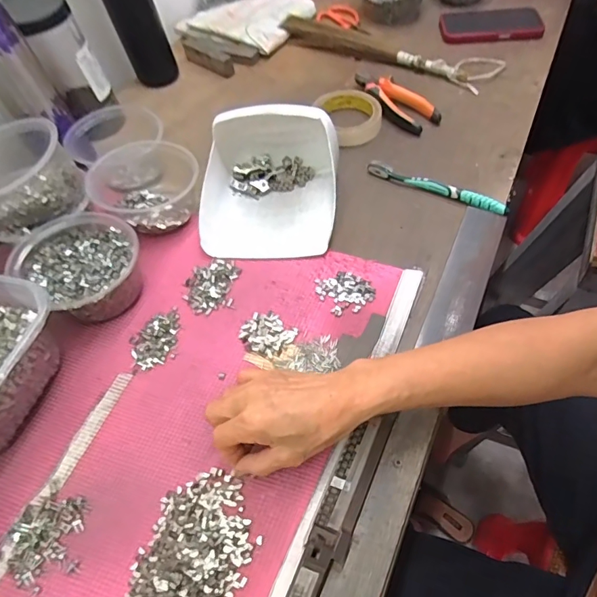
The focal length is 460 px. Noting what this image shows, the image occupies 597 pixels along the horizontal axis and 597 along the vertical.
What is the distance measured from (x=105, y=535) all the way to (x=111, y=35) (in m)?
0.692

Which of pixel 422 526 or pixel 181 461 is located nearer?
pixel 181 461

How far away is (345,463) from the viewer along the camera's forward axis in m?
0.371

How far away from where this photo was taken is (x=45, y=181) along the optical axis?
0.525 metres

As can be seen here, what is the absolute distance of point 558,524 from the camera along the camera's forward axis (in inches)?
19.78

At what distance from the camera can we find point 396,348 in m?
0.442

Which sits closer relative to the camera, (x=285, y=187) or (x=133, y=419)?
(x=133, y=419)

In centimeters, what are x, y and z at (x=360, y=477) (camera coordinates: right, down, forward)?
(5.3, 15.1, 36.7)

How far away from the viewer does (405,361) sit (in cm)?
35.4

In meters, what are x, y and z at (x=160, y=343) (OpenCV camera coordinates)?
(-0.131, 0.048, 0.480)

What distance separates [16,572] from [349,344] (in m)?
0.324

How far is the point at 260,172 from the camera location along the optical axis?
61.1 cm

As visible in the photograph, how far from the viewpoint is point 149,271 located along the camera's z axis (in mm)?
540

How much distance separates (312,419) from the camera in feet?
1.103

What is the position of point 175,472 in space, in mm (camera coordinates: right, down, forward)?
(-103, 153, 405)

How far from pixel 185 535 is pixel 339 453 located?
136 millimetres

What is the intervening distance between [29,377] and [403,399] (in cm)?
33.0

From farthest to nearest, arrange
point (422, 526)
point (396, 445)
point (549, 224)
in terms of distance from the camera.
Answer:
point (422, 526) → point (549, 224) → point (396, 445)

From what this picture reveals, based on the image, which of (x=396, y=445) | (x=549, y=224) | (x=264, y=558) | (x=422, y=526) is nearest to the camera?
(x=264, y=558)

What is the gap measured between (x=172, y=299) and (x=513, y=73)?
0.607 metres

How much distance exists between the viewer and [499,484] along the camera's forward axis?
0.964 meters

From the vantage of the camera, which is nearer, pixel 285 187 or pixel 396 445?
pixel 396 445

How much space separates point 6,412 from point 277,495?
240mm
